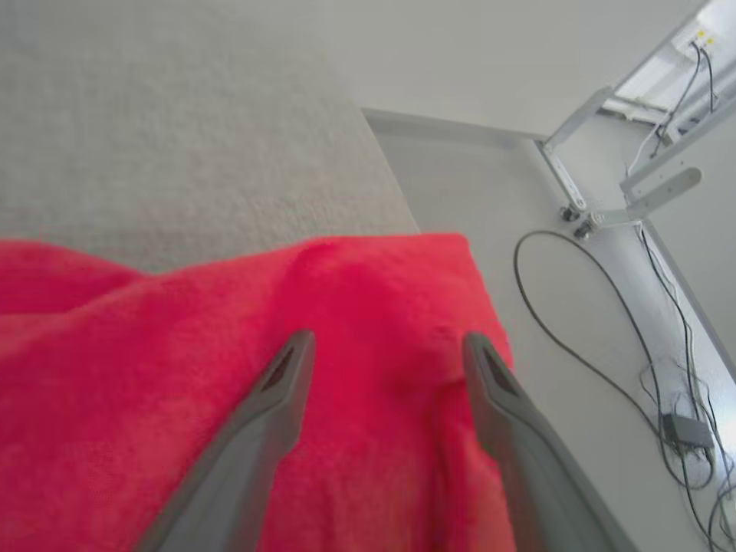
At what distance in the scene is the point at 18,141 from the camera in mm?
152

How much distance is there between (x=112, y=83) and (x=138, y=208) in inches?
3.31

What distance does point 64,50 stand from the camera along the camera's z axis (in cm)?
18.8

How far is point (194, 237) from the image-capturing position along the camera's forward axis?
16.1 cm

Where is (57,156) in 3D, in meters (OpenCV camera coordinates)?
(-0.128, -0.049, 0.156)

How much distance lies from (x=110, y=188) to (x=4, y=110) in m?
0.06

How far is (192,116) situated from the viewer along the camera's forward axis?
0.649ft

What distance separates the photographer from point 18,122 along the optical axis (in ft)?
0.51

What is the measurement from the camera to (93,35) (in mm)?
203

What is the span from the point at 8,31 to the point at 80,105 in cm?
6.1

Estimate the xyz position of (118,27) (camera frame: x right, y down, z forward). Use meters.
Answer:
(-0.144, -0.144, 0.216)

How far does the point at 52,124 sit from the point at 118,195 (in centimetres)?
4.7

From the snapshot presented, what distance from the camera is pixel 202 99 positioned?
8.08 inches

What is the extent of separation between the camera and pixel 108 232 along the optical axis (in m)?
0.15

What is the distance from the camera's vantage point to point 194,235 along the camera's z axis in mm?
162

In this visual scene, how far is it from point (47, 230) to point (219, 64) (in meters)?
0.14

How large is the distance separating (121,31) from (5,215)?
14.5 cm

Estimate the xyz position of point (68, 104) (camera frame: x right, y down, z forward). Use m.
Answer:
(-0.137, -0.079, 0.172)
